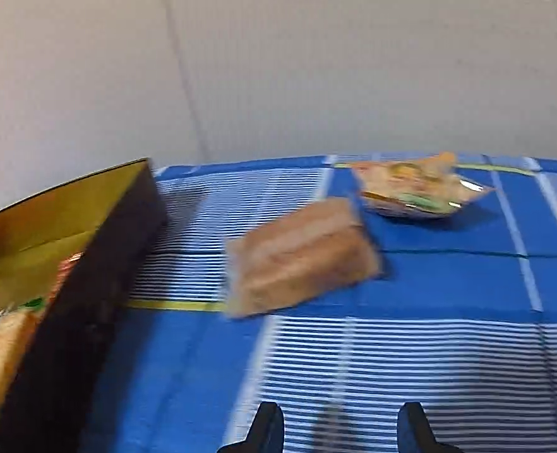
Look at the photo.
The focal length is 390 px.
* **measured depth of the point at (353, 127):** 36.1 centimeters
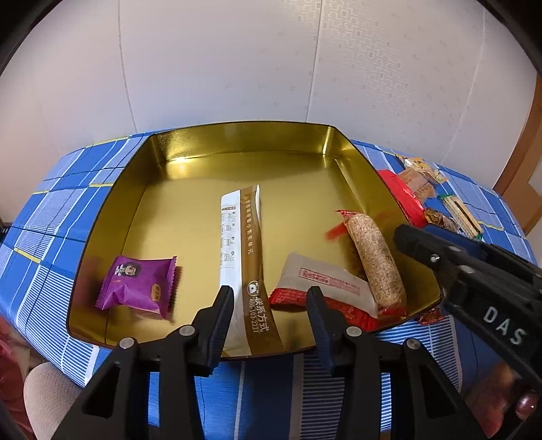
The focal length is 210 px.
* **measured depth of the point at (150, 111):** 34.0 centimeters
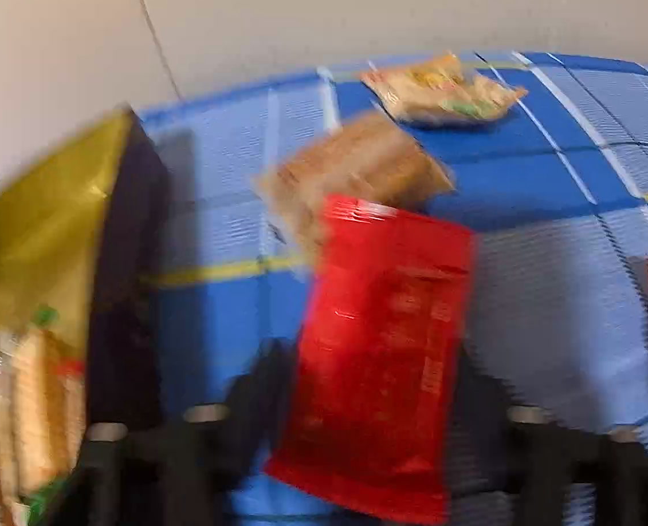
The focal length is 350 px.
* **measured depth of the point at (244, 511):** 9.8 centimeters
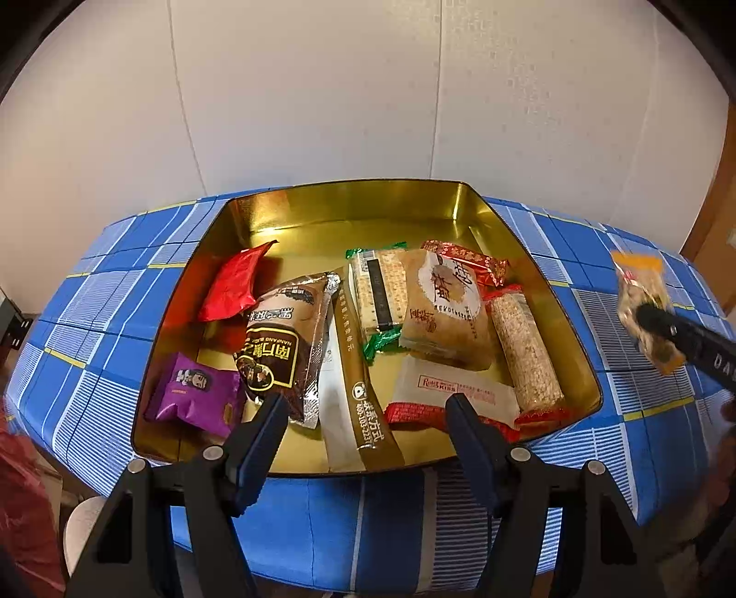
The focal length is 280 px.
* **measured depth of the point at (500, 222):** 23.5 centimeters
